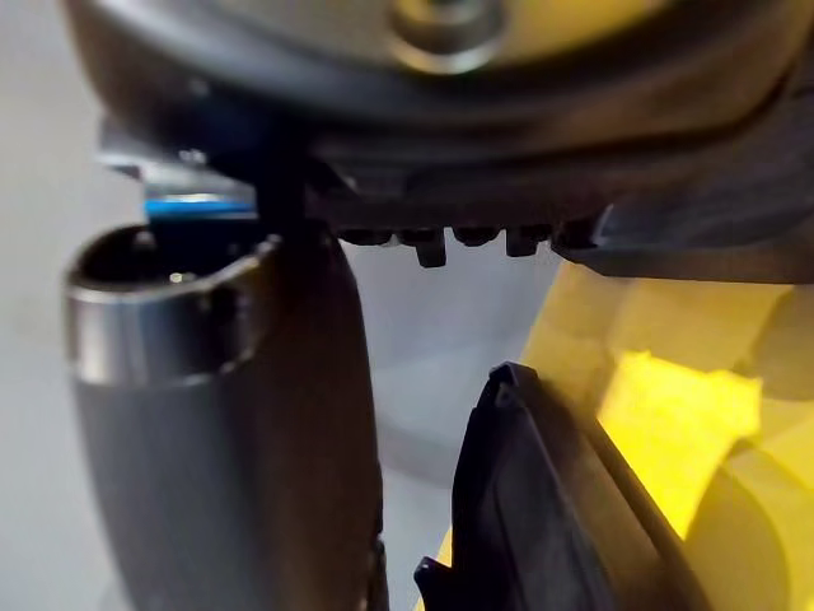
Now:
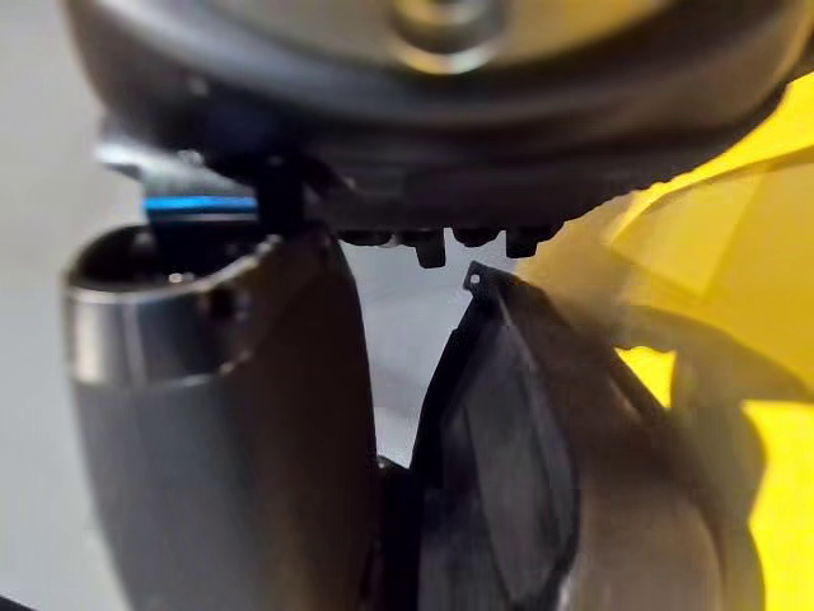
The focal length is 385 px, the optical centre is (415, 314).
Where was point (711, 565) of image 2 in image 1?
out of view
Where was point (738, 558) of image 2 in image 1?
out of view
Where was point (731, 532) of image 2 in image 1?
out of view
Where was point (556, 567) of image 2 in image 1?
out of view
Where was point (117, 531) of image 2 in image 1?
on the gripper
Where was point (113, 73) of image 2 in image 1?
on the gripper
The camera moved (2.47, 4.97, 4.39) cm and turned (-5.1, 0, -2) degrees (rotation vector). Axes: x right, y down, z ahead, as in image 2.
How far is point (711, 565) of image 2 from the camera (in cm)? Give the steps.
Same point in image 1: out of view, so can't triangulate
Estimated depth ≈ 5.8 cm
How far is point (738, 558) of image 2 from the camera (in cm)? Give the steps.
Same point in image 1: out of view, so can't triangulate
Estimated depth ≈ 6.7 cm
